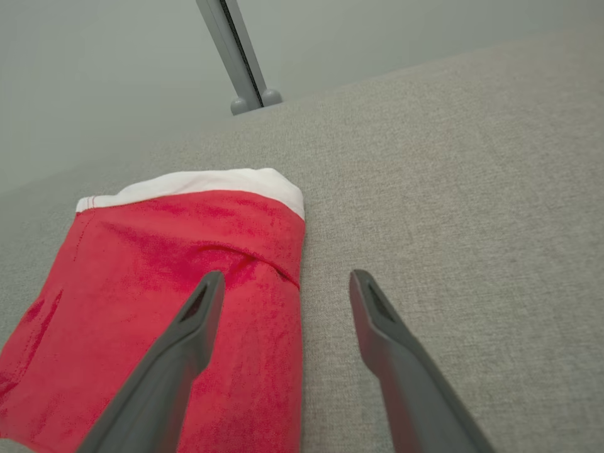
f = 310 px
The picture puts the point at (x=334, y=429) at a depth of 0.131 meters.
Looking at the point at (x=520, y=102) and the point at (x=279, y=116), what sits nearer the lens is the point at (x=520, y=102).
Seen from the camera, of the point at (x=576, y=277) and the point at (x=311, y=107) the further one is the point at (x=311, y=107).
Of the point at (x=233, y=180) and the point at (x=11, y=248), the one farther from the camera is the point at (x=11, y=248).
